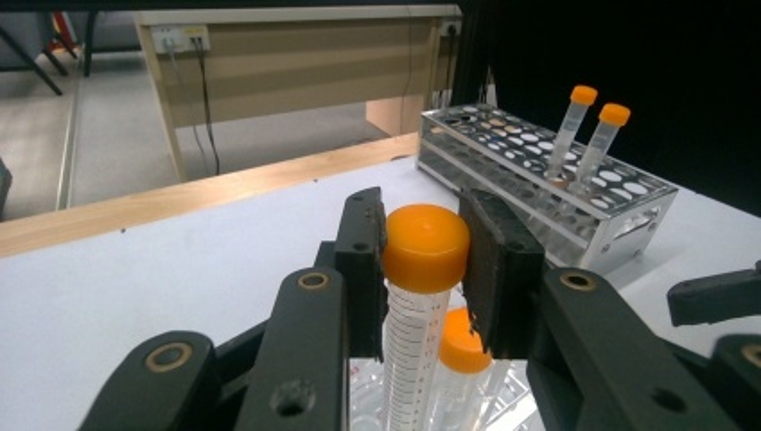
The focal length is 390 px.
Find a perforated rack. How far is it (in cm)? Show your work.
Location: (485, 148)
Opposite edges: (421, 139), (649, 239)
Size in the image = √((649 - 421)² + (239 - 139)²) = 249 px
True size ≈ 25.2 cm
Distance = focal length × true size / size in the image = 390 × 25.2 / 249 = 39.5 cm
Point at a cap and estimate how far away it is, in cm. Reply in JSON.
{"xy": [614, 114], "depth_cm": 32.1}
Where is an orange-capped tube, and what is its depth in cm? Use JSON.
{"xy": [437, 272], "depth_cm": 9.3}
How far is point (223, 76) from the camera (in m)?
1.433
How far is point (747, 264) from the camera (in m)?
0.366
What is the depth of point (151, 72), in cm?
134.1
